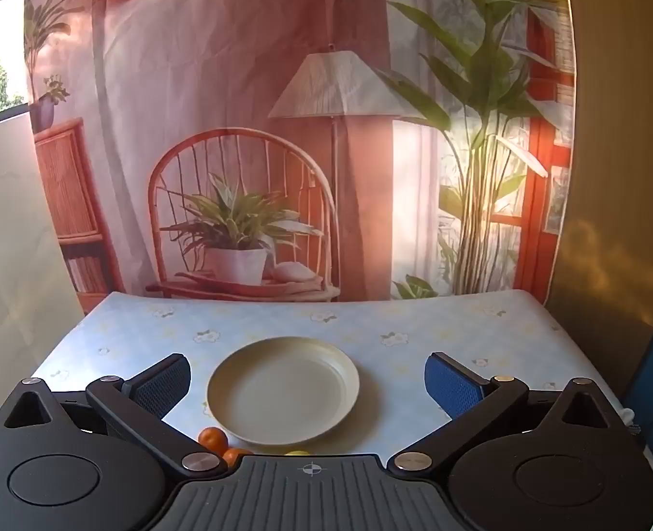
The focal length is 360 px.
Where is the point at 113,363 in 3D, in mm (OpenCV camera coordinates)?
(-349, 161, 505)

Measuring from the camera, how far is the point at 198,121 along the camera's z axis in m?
0.620

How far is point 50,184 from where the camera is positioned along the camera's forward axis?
2.244 feet

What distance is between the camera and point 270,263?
0.745 metres

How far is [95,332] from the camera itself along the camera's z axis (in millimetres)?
580

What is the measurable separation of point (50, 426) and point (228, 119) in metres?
0.652

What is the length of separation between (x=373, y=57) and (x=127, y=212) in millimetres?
606

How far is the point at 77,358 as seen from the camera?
509mm

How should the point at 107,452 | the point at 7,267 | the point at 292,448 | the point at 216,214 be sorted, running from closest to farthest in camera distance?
1. the point at 107,452
2. the point at 292,448
3. the point at 216,214
4. the point at 7,267

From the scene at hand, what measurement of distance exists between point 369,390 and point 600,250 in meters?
0.594

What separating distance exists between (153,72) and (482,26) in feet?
2.067

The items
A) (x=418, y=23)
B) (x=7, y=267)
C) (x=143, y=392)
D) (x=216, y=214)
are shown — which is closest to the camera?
(x=143, y=392)

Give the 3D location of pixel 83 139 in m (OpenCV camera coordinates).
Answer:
(-0.533, -0.283, 0.632)

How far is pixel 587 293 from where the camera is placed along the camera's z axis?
25.98 inches

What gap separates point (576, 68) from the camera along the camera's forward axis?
504 mm

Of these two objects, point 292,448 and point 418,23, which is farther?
point 418,23

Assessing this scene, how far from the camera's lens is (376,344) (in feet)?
1.768

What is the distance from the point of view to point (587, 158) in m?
0.569

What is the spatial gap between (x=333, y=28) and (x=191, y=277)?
1.982 ft

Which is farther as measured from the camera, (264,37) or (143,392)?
(264,37)

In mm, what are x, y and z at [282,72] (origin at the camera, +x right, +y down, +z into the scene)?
(-74, -343, 575)

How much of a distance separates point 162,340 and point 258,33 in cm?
56.7

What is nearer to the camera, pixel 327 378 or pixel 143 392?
pixel 143 392
